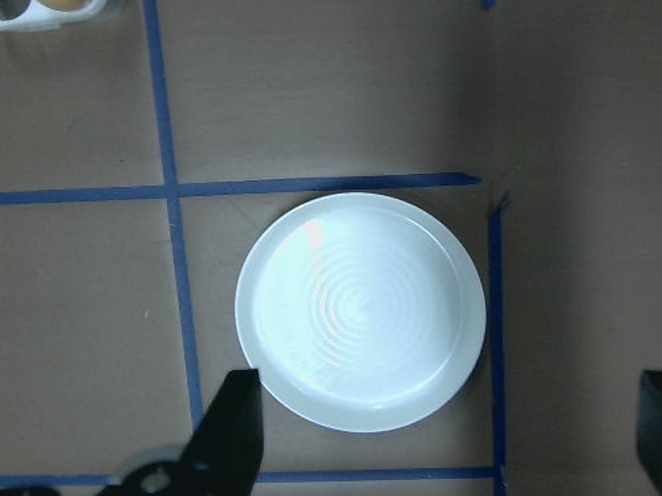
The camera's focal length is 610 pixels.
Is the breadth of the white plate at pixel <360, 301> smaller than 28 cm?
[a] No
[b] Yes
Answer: [b] Yes
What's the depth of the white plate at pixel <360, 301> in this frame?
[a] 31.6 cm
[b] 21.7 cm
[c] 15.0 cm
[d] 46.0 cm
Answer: [d] 46.0 cm
